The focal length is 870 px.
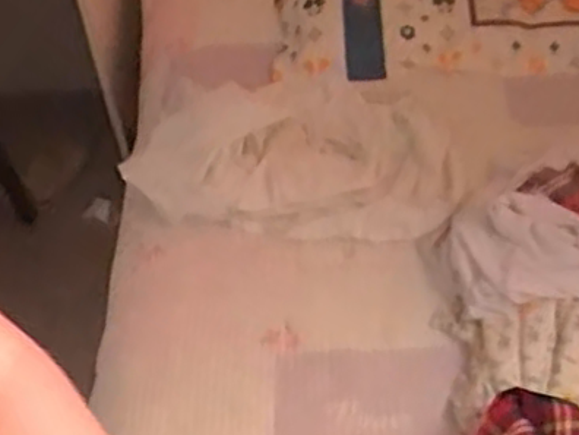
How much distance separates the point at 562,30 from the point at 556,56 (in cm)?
4.4

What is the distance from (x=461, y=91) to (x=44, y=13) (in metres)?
0.778

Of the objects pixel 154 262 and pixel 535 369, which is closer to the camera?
pixel 535 369

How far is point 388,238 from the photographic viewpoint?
1179mm

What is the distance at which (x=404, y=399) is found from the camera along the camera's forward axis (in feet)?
3.307

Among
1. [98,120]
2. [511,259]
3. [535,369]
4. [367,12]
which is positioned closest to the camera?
[535,369]

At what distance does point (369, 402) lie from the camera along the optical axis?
101.5 cm

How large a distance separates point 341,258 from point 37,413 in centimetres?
80.5

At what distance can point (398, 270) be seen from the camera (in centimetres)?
115.3

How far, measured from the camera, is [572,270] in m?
1.078

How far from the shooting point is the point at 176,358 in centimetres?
108.9

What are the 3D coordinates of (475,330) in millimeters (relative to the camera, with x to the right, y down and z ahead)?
(225, 136, 1043)

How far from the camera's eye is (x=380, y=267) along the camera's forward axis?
1.158 metres

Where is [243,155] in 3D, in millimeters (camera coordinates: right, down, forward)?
(-63, -85, 1206)

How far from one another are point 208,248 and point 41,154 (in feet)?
2.548

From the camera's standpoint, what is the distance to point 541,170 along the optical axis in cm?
122.3

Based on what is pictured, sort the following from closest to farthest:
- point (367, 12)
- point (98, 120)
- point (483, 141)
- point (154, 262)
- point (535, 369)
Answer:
point (535, 369)
point (154, 262)
point (483, 141)
point (367, 12)
point (98, 120)

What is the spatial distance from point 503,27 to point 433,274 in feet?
1.685

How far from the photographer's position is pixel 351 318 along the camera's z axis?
3.611ft

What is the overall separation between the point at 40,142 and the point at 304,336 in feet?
3.109

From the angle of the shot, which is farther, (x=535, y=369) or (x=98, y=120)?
(x=98, y=120)

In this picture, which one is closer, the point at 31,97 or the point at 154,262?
the point at 154,262

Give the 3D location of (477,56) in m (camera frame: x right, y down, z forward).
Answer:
(0.312, -0.267, 1.434)
